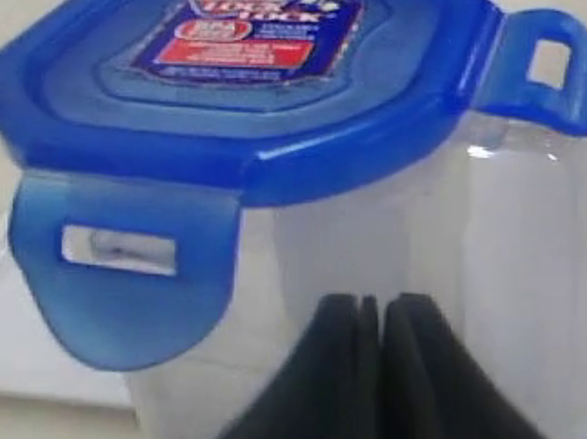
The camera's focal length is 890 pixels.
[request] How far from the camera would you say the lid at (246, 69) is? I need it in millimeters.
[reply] 149
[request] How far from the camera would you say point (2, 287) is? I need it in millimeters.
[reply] 390
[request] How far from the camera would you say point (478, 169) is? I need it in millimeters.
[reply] 405
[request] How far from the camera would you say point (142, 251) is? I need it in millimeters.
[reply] 129
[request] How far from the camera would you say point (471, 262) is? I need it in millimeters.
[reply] 357
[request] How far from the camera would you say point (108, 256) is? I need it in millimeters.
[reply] 130
